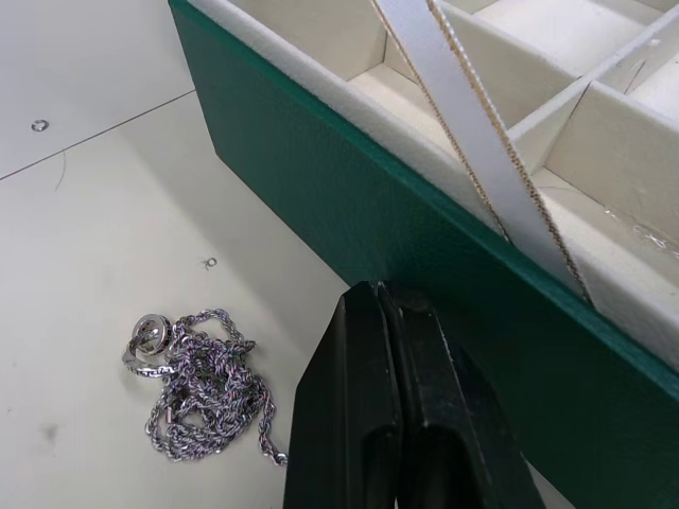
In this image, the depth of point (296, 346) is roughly 11.8 centimetres.
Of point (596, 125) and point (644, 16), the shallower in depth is point (596, 125).
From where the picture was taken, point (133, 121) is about 16.6 centimetres away.
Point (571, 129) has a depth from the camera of 13.3 centimetres.
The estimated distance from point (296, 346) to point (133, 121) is 11.6 centimetres.
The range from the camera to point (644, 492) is 7.2 centimetres.
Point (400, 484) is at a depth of 6.0 centimetres.
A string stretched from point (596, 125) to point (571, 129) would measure 0.9 centimetres.
